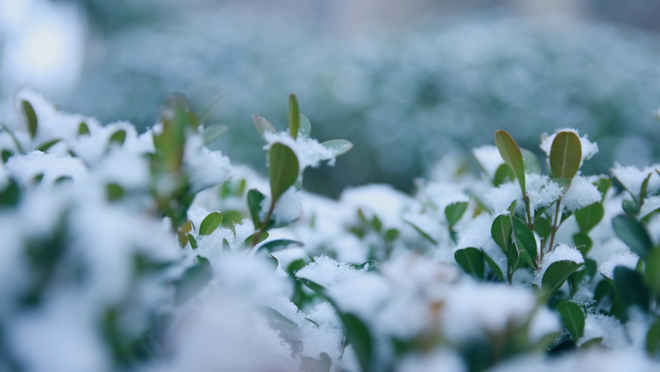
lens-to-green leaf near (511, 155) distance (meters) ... 0.168
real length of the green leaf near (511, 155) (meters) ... 0.021
